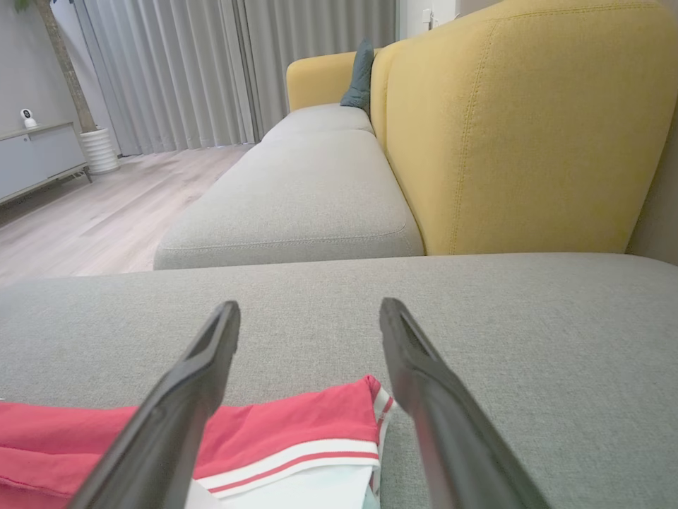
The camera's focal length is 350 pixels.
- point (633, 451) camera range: 23.2 cm
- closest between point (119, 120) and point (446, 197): point (446, 197)
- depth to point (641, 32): 47.7 cm
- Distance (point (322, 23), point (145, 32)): 172.6 cm
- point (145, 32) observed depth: 334.0 cm
